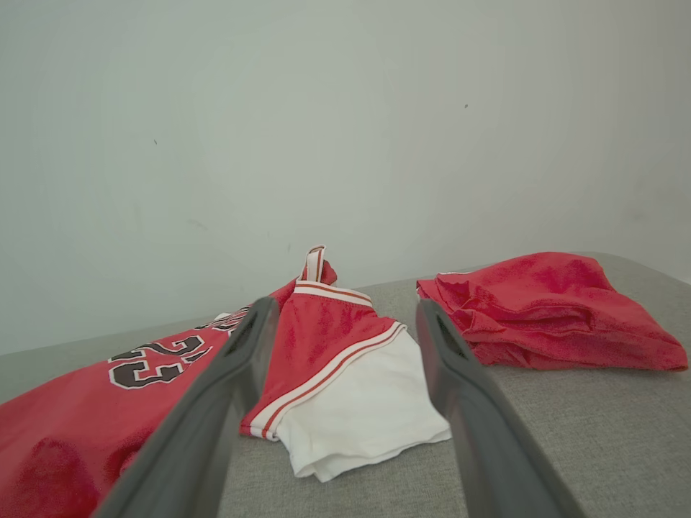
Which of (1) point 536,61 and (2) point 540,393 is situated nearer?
(2) point 540,393

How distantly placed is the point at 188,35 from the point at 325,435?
0.634 m

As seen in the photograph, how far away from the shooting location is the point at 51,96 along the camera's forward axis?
1.969ft

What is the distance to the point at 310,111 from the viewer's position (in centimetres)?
62.4

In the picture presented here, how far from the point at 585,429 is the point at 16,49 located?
0.907 metres

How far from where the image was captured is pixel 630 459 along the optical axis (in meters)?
0.195

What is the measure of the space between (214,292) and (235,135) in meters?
0.336

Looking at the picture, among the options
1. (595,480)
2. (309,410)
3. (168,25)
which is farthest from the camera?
(168,25)

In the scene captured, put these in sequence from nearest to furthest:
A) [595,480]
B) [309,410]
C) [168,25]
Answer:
[595,480]
[309,410]
[168,25]

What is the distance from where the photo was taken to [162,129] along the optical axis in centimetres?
62.8

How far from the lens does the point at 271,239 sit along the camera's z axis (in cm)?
72.4

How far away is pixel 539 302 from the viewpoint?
25.0 cm

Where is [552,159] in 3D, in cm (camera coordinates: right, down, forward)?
(40.0, -19.3, 67.3)

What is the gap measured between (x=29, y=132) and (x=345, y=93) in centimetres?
56.9

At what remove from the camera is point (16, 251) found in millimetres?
717

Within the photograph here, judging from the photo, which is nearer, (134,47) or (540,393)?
(540,393)

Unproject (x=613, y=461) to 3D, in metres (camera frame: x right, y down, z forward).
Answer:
(0.155, 0.117, 0.196)

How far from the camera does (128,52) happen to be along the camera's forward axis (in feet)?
1.895

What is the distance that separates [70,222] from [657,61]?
1142 mm

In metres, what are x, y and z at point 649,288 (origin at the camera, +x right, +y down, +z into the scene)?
(0.307, 0.030, 0.345)

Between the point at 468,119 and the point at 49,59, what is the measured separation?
2.388 ft

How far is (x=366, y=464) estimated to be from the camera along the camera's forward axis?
222 mm

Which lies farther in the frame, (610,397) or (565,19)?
(565,19)
